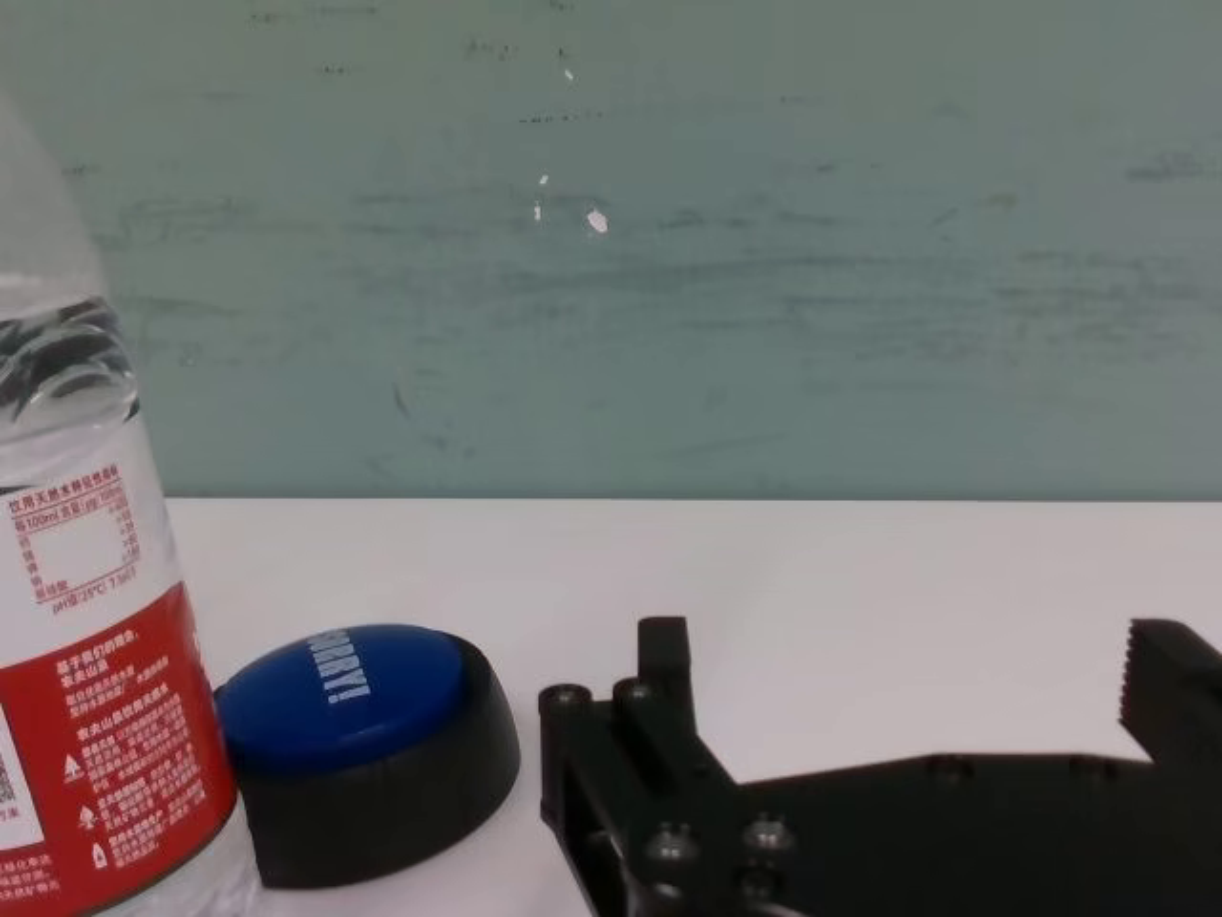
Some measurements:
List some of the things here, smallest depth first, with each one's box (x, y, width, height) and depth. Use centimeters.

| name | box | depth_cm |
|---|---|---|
| plastic water bottle | [0, 99, 258, 818] | 21.9 |
| blue push button | [218, 625, 246, 151] | 29.0 |

